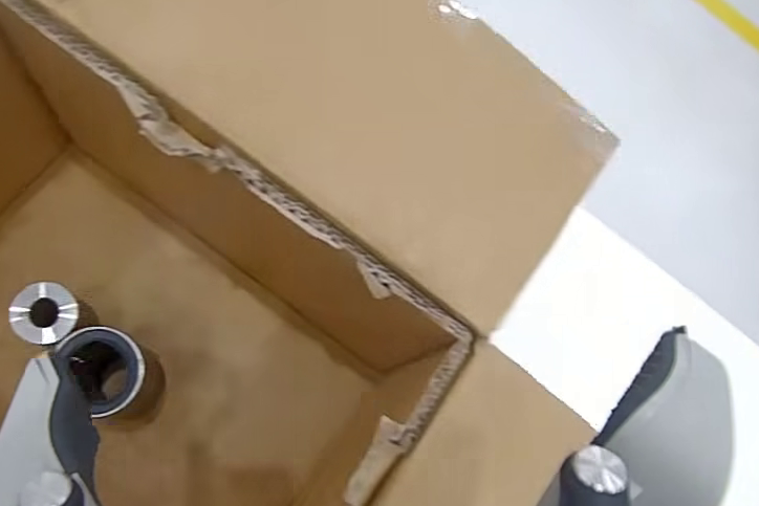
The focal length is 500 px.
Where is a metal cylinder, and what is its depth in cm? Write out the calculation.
Position in the image: (46, 312)
Edge pixels: (12, 330), (74, 297)
Size in the image = sqrt((74 - 12)**2 + (330 - 297)**2) = 70 px
Actual size ~ 3.9 cm
Distance from the camera = focal length * actual size / size in the image = 500 * 3.9 / 70 = 27.9 cm
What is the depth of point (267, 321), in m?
0.365
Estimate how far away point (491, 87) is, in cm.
23.0
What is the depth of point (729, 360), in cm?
41.9
